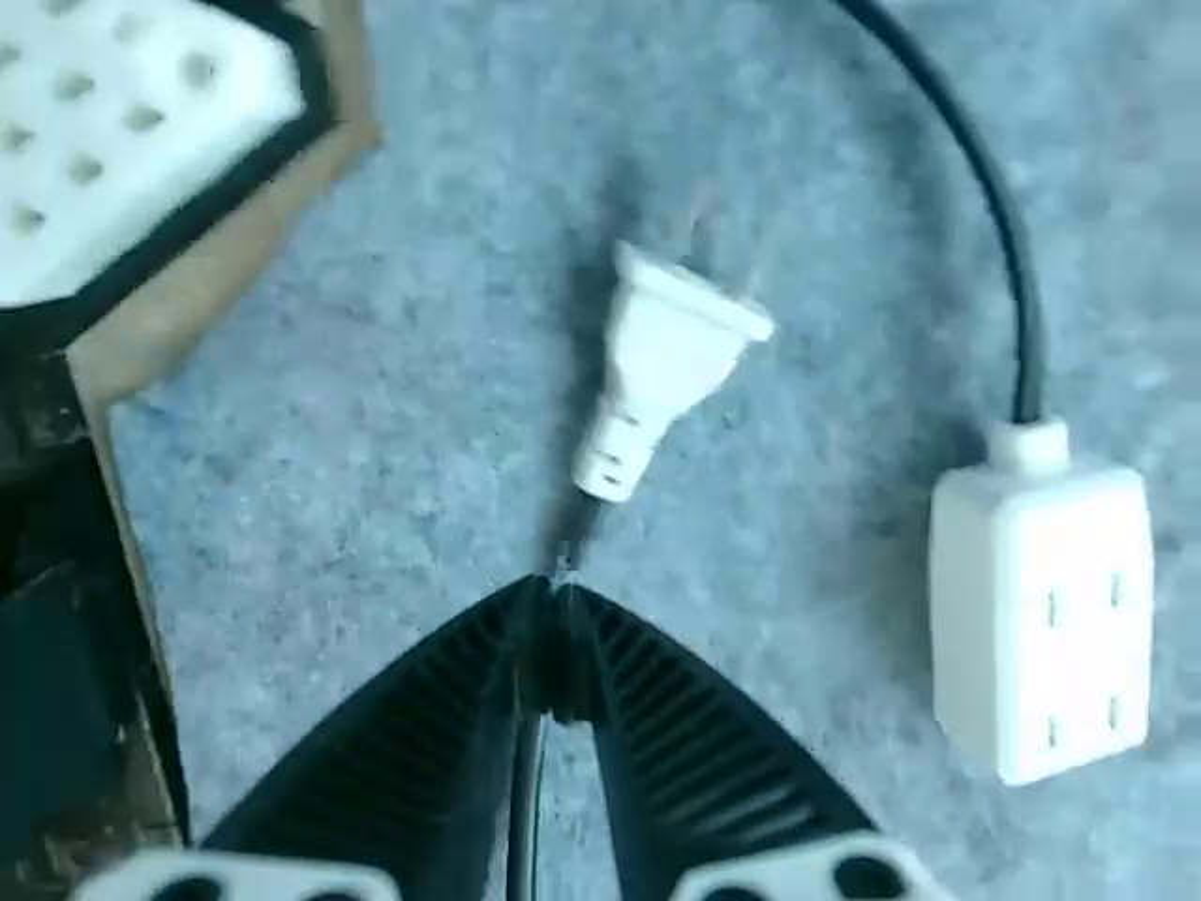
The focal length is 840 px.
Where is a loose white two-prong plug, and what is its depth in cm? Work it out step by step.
Position in the image: (667, 359)
Opposite edges: (604, 499), (700, 277)
Size in the image = √((700 - 604)² + (499 - 277)²) = 242 px
Real size ≈ 3.9 cm
Depth = focal length · real size / size in the image = 840 · 3.9 / 242 = 13.5 cm
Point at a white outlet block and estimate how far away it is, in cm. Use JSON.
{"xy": [1042, 609], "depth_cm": 12.9}
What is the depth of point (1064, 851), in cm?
16.4
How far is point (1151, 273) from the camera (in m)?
0.13
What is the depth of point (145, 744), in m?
0.15
